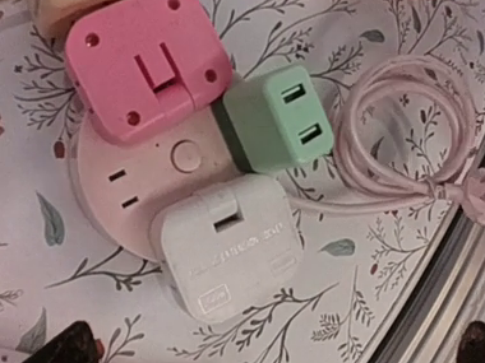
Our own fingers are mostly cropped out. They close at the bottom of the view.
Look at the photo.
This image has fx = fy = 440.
side-to-side offset of the white plug located at column 227, row 243 from fingertips
In centimeters, please. Positive means right.
-2

how far till the fingertips are even with the white plug located at column 227, row 243
In centimeters, please.
8

